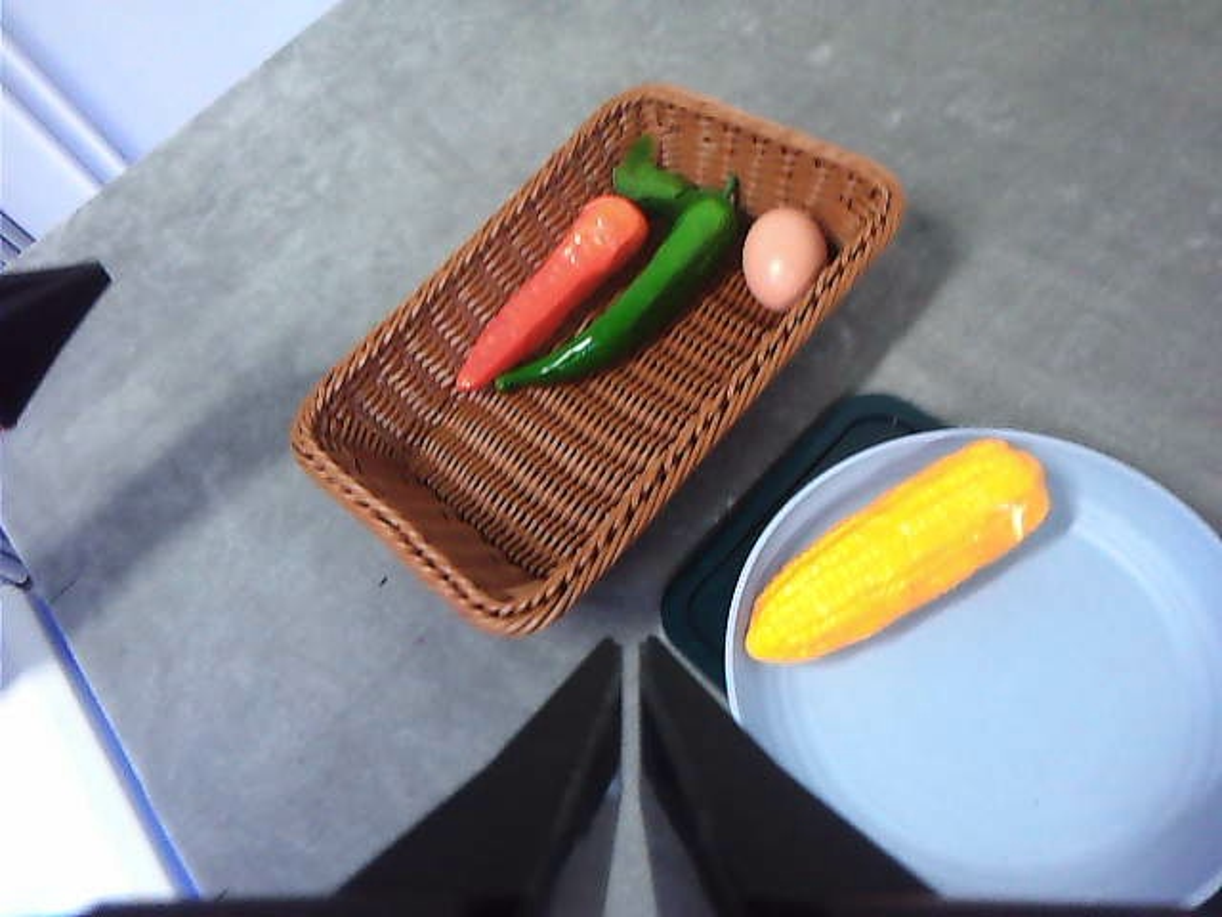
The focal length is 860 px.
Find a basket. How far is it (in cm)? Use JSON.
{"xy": [440, 554], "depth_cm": 37.8}
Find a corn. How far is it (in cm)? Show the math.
Location: (898, 547)
Edges: (746, 649), (1039, 464)
Size in pixels = √((1039 - 746)² + (649 - 464)²) = 347 px
Real size ≈ 13.7 cm
Depth = focal length · real size / size in pixels = 860 · 13.7 / 347 = 34.0 cm
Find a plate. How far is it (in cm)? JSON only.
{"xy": [1070, 765], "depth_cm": 32.3}
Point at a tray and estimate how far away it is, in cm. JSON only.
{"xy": [758, 520], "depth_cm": 40.7}
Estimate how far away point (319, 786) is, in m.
0.404
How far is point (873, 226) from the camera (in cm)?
40.3
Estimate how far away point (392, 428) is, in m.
0.468
